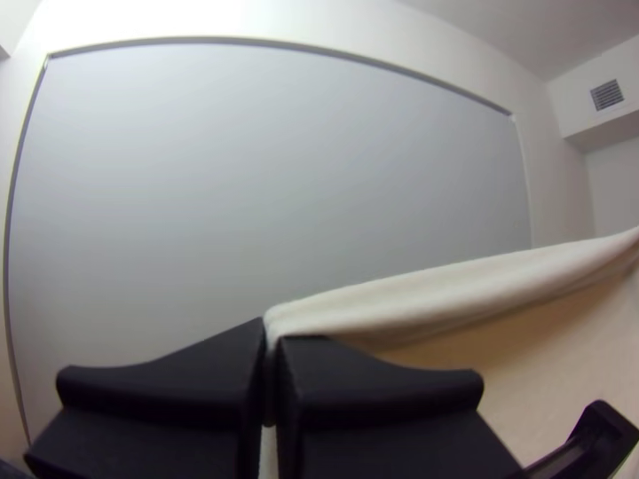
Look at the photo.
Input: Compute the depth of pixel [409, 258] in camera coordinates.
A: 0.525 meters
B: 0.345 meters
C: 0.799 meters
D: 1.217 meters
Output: C: 0.799 meters
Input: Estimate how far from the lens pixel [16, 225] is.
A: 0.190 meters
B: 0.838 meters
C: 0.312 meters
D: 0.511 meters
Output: D: 0.511 meters
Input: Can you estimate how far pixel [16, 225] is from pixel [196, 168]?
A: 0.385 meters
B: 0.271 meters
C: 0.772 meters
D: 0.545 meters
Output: D: 0.545 meters
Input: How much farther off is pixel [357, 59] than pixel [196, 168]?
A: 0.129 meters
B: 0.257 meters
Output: A: 0.129 meters
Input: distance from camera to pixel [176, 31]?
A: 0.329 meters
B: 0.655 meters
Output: B: 0.655 meters
